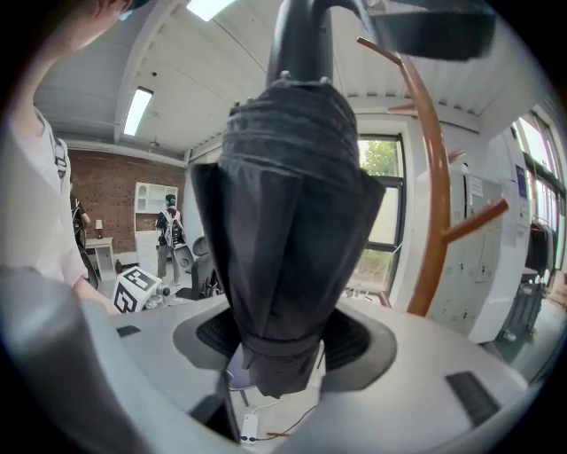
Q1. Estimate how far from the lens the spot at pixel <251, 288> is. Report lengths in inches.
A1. About 2.2 in from the camera.

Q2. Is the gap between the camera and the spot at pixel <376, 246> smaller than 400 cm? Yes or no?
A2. Yes

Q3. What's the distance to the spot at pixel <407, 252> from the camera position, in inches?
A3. Roughly 45.0 in.

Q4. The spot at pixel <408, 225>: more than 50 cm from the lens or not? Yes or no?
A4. Yes

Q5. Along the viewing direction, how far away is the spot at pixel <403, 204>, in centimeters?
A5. Approximately 131.7 cm.

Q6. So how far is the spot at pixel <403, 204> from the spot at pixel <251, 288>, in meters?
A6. I'd say 1.963 m.

